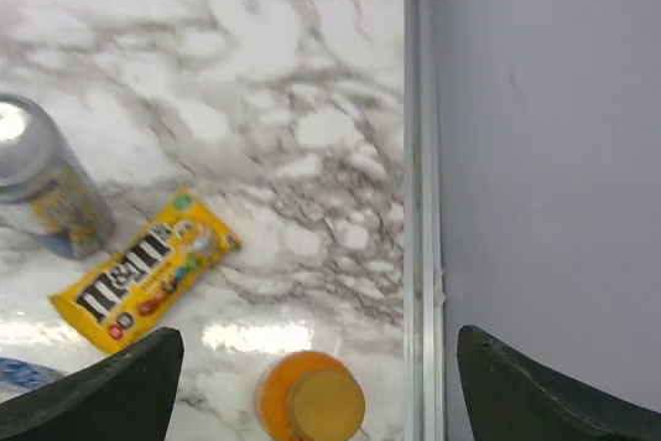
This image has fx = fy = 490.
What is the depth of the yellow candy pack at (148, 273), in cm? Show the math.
Physical size: about 12.2 cm
Endpoints: (78, 331), (217, 218)
Size in the image = sqrt((217 - 78)^2 + (331 - 218)^2) = 179 px
Depth = focal length * physical size / size in the image = 490 * 12.2 / 179 = 33.4 cm
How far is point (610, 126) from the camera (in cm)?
25.5
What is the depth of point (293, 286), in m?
0.380
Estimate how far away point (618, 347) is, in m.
0.242
